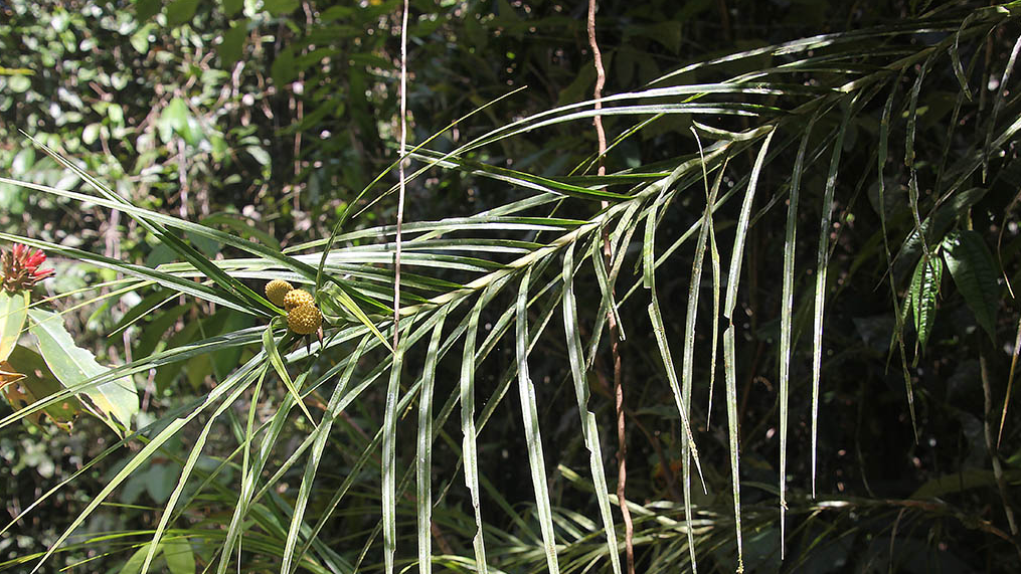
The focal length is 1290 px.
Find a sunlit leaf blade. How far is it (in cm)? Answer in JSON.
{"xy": [540, 468], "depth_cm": 72.6}
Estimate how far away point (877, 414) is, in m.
1.431
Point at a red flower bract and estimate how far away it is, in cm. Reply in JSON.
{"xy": [19, 268], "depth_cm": 89.8}
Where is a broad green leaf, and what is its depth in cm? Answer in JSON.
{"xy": [83, 369], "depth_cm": 87.7}
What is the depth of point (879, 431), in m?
1.428
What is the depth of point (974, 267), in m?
0.965
